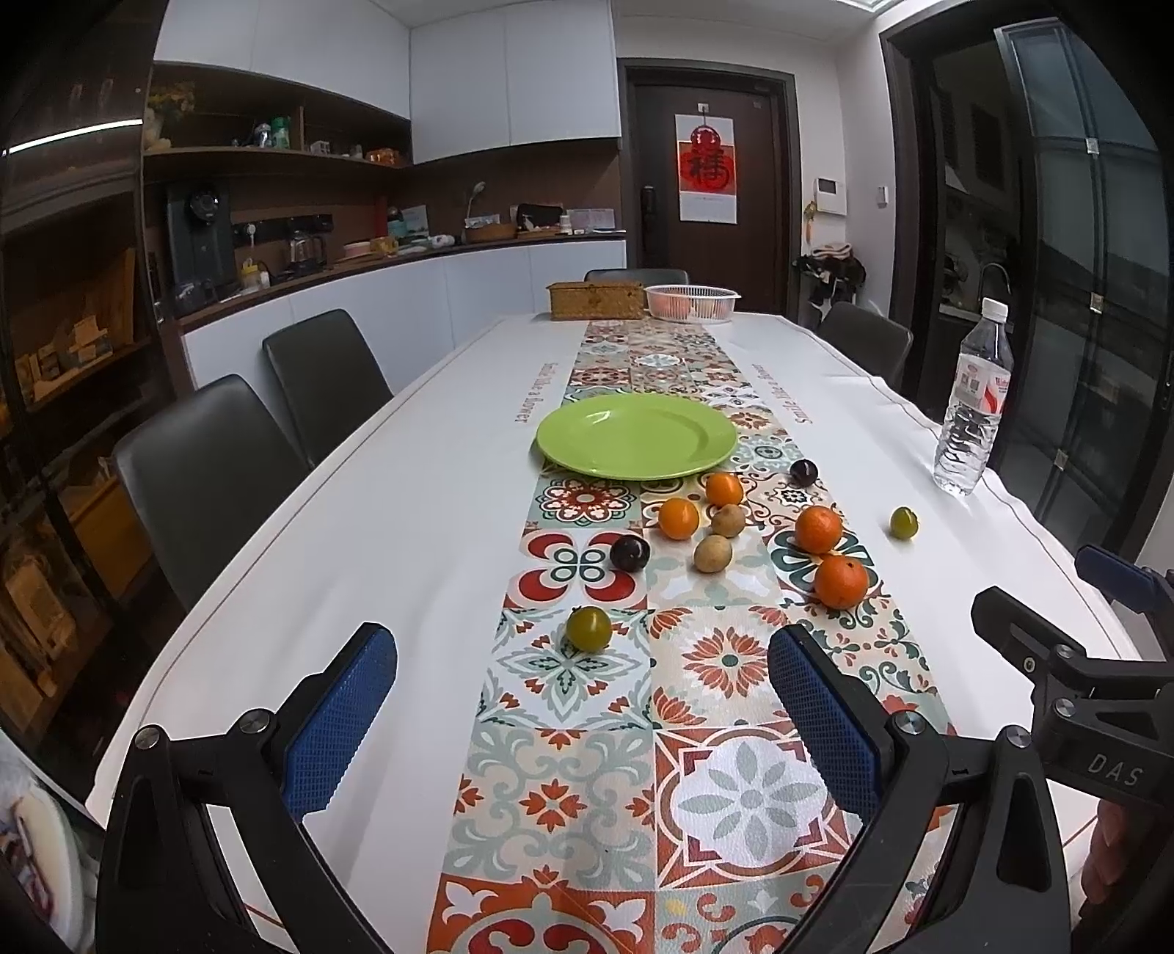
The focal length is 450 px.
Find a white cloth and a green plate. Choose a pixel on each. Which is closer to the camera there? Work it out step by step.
White cloth: at (401, 534), depth ≈ 38.4 cm
Green plate: at (609, 435), depth ≈ 51.7 cm
Comparison: 38.4 < 51.7
Closer: white cloth
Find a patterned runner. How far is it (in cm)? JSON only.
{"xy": [642, 800], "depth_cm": 18.5}
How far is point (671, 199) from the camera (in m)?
2.10
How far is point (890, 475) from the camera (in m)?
0.43
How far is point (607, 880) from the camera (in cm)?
15.0
